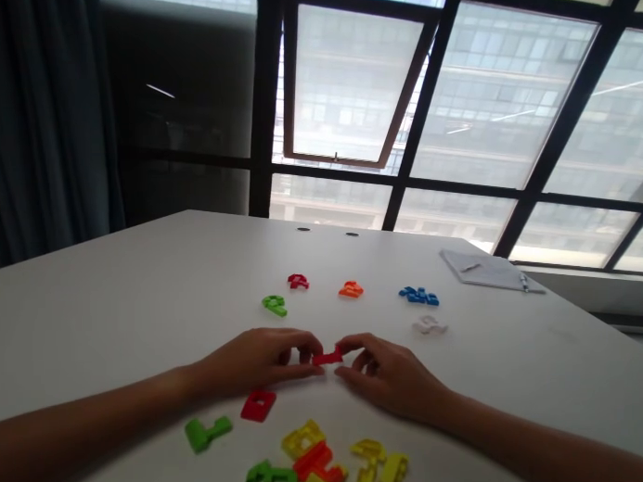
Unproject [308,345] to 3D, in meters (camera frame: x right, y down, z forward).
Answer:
(-0.015, 0.170, 0.349)

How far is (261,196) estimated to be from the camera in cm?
174.1

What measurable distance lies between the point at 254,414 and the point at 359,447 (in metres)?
0.112

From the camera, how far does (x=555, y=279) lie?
1848 mm

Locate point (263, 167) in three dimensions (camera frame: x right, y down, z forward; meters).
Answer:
(-0.323, -0.549, 1.680)

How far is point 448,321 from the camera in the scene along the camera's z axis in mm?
521

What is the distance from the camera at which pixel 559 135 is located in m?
1.528

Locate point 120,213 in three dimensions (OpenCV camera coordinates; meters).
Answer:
(-1.196, -0.217, 1.804)

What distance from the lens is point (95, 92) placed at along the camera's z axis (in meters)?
1.397

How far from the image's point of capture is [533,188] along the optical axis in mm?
1672

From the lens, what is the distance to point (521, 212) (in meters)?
1.776

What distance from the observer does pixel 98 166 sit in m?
1.574

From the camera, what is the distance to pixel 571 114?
150.0 cm

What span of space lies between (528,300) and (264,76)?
1.686m
